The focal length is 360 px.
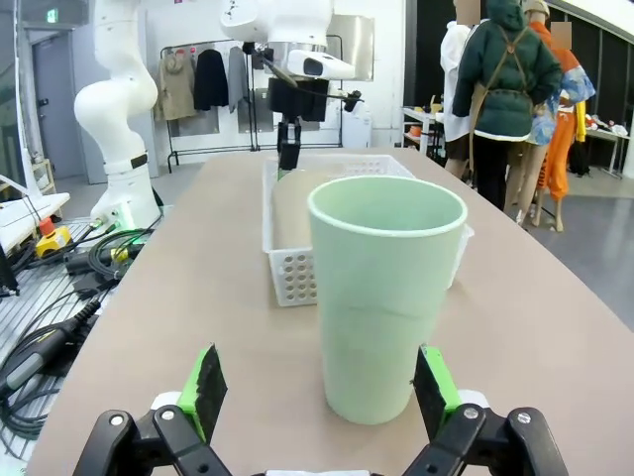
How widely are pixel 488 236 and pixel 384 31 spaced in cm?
391.0

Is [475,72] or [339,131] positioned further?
[339,131]

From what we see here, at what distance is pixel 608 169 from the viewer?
160.73 inches

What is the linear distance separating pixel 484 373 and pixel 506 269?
19.3 cm

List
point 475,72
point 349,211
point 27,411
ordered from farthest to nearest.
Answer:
point 475,72 > point 27,411 > point 349,211

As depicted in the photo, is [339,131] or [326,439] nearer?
[326,439]

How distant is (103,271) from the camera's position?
62.7 centimetres

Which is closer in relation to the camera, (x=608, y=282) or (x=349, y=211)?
(x=349, y=211)

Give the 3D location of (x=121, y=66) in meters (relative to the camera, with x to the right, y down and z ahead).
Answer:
(-0.457, -0.426, 0.663)

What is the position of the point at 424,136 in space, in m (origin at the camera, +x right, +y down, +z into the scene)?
(0.876, -0.961, 2.806)

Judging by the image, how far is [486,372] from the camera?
0.276 metres

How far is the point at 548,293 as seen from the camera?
370 millimetres

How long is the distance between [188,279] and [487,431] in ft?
1.263

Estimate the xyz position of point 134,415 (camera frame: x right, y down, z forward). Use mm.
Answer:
(-147, 129, 238)

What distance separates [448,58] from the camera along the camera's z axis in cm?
181.5

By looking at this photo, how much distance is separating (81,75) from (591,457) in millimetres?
4677

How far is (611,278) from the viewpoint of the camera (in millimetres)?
1816

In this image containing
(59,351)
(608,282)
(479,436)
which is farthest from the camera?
(608,282)

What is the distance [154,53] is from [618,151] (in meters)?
6.371

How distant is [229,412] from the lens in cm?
24.9

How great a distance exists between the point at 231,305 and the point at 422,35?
4.302 m

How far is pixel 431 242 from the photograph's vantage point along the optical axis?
0.510 ft

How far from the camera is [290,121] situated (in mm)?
483
